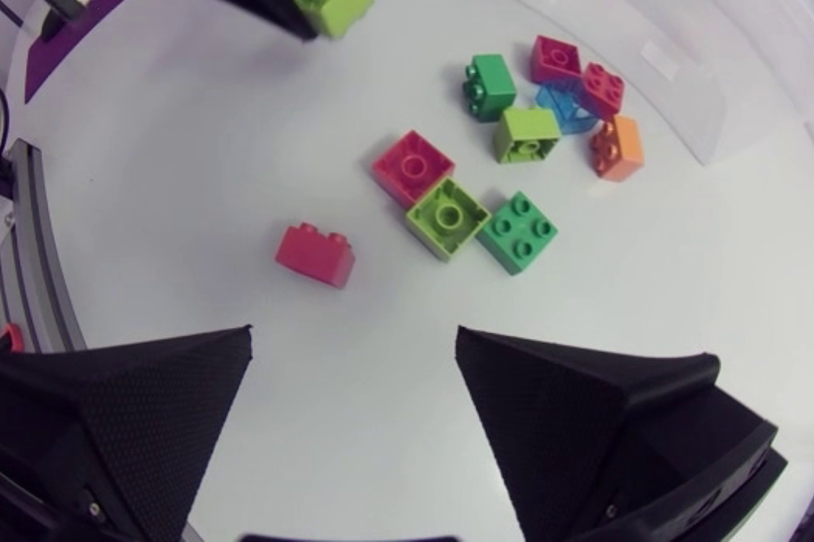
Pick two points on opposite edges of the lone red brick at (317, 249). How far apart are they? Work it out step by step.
Physical size ≈ 2.3 cm
Edges: (307, 278), (324, 232)
Apparent size = √((324 - 307)² + (278 - 232)²) = 49 px
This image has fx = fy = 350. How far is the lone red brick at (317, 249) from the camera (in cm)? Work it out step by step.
Depth = focal length × physical size / apparent size = 350 × 2.3 / 49 = 16.4 cm
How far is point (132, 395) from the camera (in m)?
0.048
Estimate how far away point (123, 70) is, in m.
0.270
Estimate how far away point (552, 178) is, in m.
0.191
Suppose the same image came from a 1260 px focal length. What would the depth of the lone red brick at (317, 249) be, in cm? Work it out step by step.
Depth = focal length × physical size / apparent size = 1260 × 2.3 / 49 = 59.1 cm
